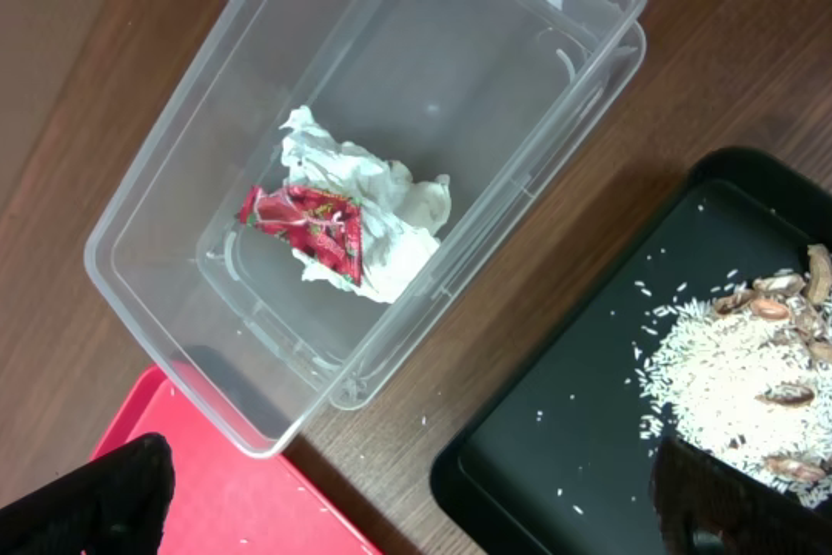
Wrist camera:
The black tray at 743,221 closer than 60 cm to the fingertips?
yes
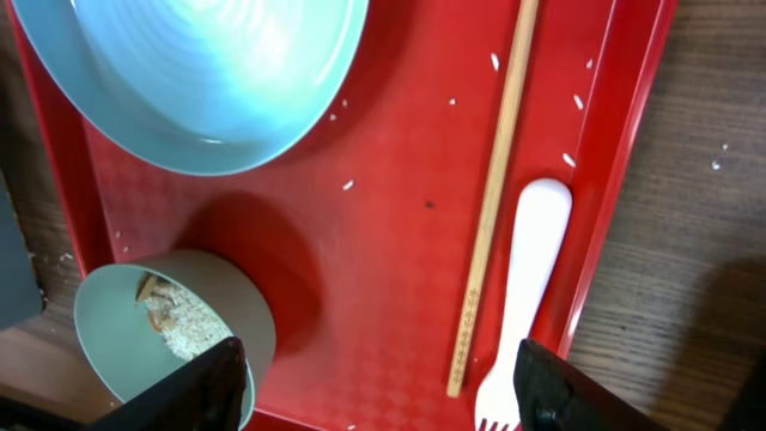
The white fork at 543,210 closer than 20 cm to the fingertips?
yes
